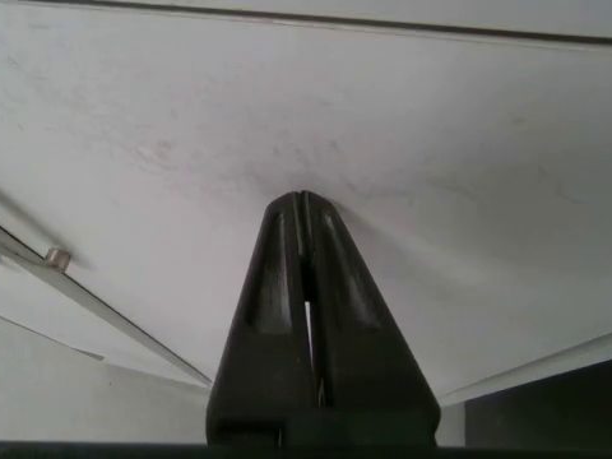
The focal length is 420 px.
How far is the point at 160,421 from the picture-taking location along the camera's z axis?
847mm

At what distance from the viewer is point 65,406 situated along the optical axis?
857 millimetres

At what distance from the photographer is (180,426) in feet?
2.771

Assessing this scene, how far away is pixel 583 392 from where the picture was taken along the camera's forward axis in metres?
0.474

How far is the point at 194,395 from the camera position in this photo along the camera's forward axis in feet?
2.845

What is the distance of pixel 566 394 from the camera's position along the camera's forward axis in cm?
50.2

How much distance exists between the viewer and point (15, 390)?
86.9 centimetres

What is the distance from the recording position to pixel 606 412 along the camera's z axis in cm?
43.7
